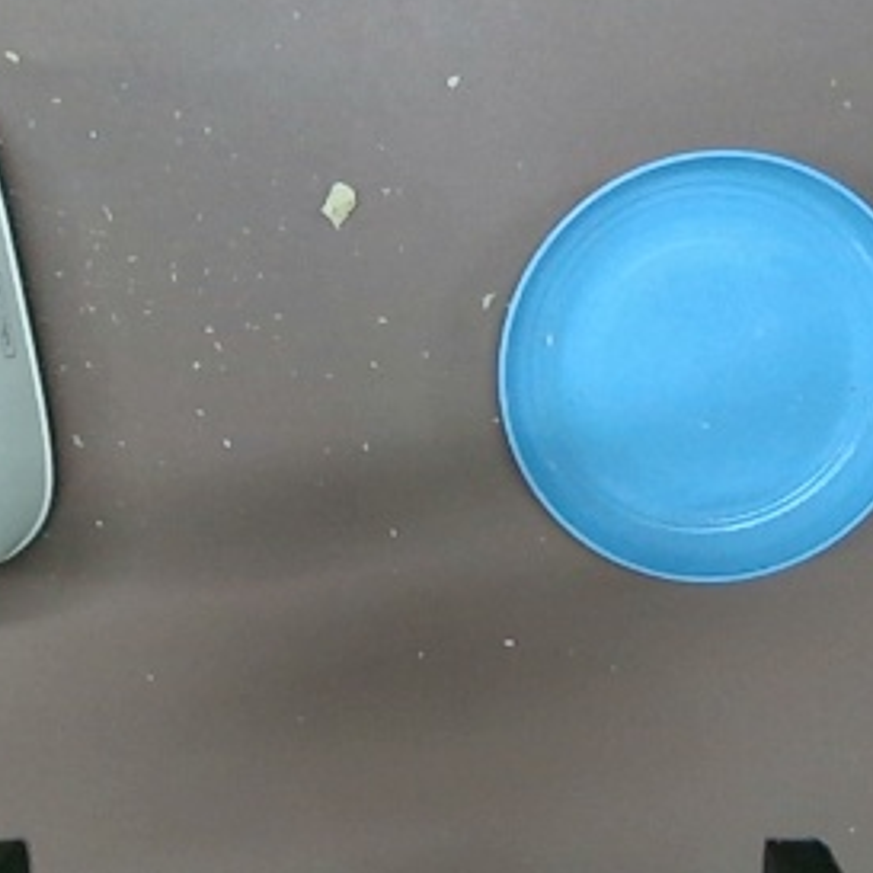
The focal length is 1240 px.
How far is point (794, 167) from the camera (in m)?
0.550
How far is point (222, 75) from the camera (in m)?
0.552
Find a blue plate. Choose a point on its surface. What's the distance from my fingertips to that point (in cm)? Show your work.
Where the fingertips would meet: pixel (402, 866), depth ≈ 16.4 cm
Blue plate: pixel (714, 353), depth ≈ 57.8 cm
Forward = object depth − fingertip depth = 57.8 − 16.4 = 41.4 cm
Right of the fingertips ≈ 11.9 cm
Down from the fingertips ≈ -8.3 cm
Total distance = √(forward² + right² + down²) = √(41.4² + 11.9² + (-8.3)²) = 43.9 cm
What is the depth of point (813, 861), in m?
0.140
